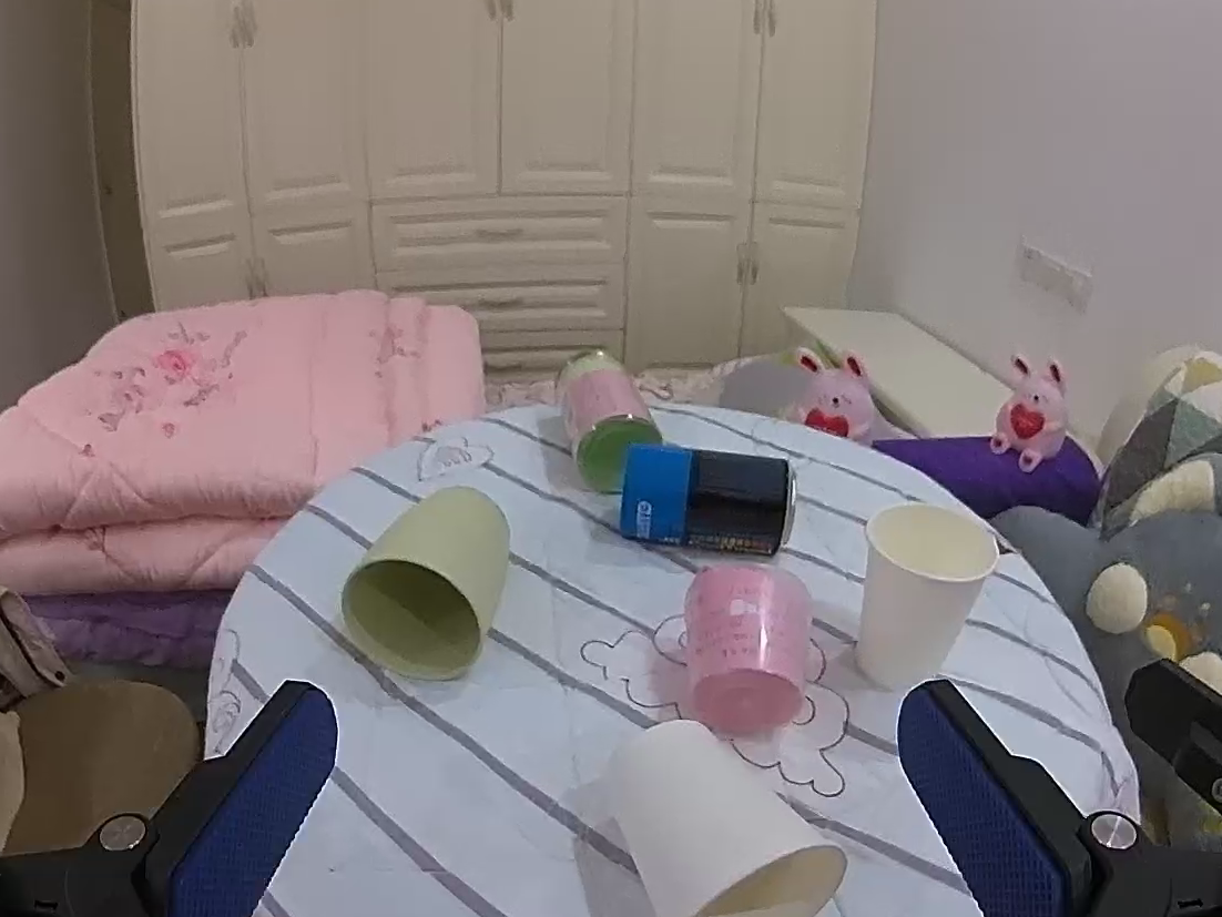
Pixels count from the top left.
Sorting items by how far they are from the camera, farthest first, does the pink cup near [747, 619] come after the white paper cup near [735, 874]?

no

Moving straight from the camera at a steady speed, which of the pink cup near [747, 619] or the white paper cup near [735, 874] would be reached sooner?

the white paper cup

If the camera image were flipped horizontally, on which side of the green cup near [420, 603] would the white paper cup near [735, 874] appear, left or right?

left

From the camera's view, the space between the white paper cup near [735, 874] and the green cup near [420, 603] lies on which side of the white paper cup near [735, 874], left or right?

left

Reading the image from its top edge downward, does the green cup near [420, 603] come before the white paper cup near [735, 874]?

yes

